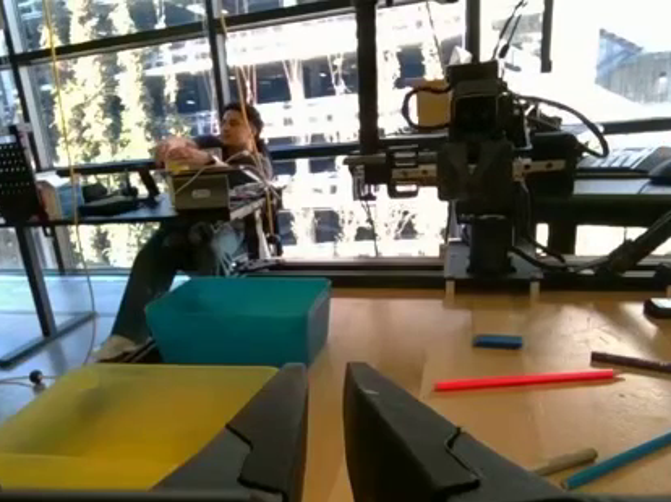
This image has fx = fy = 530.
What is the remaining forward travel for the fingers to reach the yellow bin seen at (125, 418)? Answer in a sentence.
The axial distance from the jaws to the yellow bin seen at (125, 418) is 292 mm.
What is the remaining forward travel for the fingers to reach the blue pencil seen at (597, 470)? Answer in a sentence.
The axial distance from the jaws to the blue pencil seen at (597, 470) is 204 mm.
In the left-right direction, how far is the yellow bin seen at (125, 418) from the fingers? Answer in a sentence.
For the fingers to line up with the yellow bin seen at (125, 418), the hand should shift 145 mm left.
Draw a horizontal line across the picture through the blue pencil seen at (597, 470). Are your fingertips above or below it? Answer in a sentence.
In the picture, the fingertips are above the blue pencil seen at (597, 470).
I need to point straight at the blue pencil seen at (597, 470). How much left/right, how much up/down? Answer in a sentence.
The gripper is lined up with the blue pencil seen at (597, 470) once it moves 210 mm right and 182 mm down.
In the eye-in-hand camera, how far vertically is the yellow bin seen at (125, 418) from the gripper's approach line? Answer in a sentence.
In the wrist camera image, the vertical offset of the yellow bin seen at (125, 418) from the gripper's pointing line is 197 mm down.
